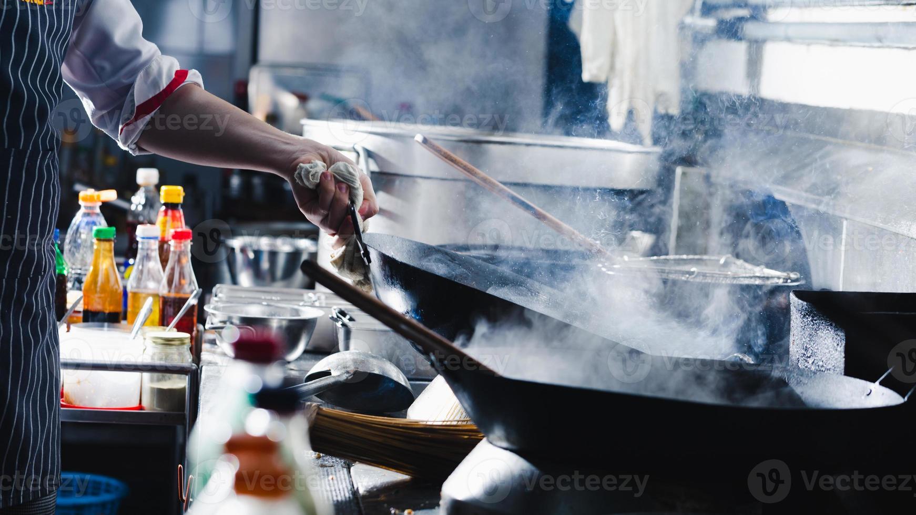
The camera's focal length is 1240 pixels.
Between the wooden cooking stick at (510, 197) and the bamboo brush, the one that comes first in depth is the bamboo brush.
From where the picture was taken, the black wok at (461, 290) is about 137 cm away.
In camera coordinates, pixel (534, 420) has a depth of 119 cm.
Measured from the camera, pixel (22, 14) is 150 cm away.
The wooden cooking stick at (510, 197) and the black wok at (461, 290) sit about 56 cm from each other.
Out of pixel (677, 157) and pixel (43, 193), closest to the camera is pixel (43, 193).
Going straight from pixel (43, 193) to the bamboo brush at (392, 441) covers 56 cm.
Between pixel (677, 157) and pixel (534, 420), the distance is 124 cm.
